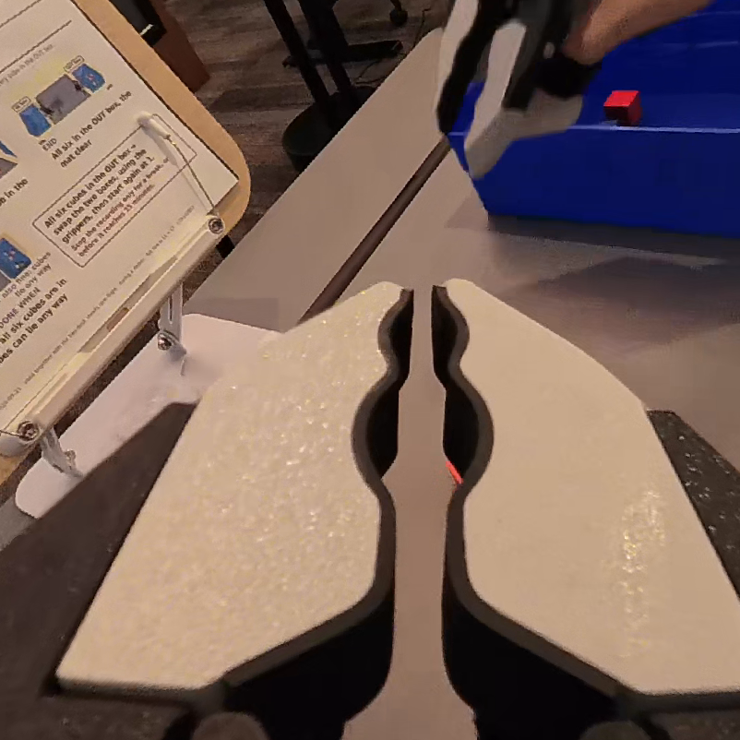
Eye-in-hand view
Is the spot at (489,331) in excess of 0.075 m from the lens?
yes
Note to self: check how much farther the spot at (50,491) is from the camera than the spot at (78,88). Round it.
0.12 m
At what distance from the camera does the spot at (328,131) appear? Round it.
2.38 m
